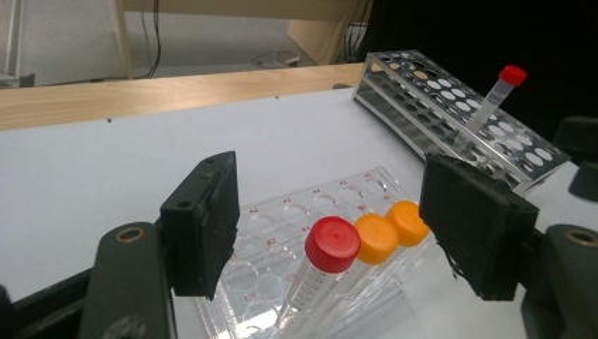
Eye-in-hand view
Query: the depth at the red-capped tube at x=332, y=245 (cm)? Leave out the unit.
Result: 11.8
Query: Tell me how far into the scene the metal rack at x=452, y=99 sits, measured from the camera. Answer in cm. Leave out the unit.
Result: 36.4
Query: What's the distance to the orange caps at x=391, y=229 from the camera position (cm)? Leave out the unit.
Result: 13.9
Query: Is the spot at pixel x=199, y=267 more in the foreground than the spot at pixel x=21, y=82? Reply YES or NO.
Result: YES
